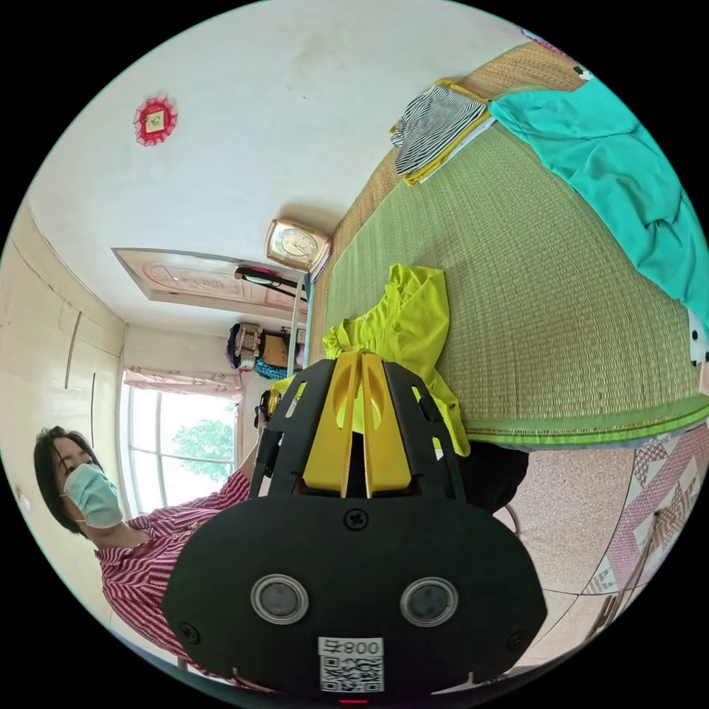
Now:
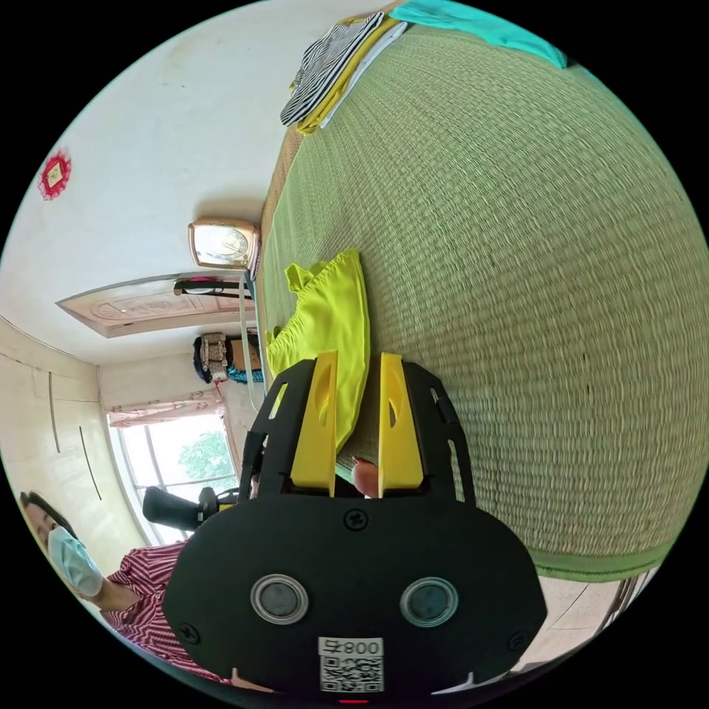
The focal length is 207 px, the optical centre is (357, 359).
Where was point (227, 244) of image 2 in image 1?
[299, 246]
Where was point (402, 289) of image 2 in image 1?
[472, 300]
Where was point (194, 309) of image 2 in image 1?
[242, 297]
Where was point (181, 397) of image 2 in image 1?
[202, 375]
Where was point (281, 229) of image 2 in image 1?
[364, 247]
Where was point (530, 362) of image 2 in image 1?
[528, 329]
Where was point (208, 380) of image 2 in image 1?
[236, 365]
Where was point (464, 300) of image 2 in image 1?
[502, 306]
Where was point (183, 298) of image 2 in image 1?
[237, 284]
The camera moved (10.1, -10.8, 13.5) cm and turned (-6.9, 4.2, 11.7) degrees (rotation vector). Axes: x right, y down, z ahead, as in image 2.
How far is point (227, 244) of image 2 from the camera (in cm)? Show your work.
Match in image 1: (299, 246)
Lens distortion: too large to triangulate
Depth by eye ~ 81.1 cm
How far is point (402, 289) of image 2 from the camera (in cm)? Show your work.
Match in image 1: (472, 300)
Lens distortion: too large to triangulate
Depth by eye ~ 16.1 cm
